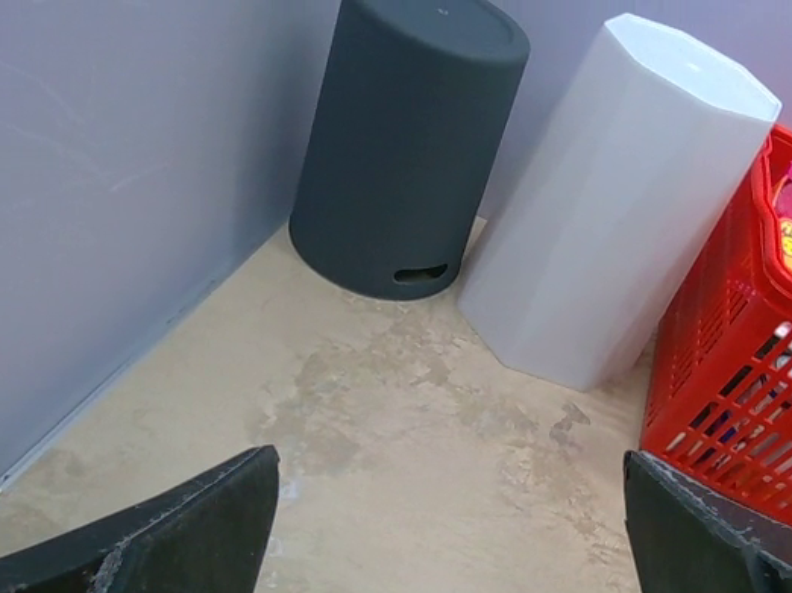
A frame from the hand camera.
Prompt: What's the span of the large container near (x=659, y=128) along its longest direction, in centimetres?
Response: It's about 32.7 centimetres long.

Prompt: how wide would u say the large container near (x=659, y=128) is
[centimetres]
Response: Maybe 16.6 centimetres.

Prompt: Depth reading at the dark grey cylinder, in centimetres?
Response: 44.5 centimetres or so.

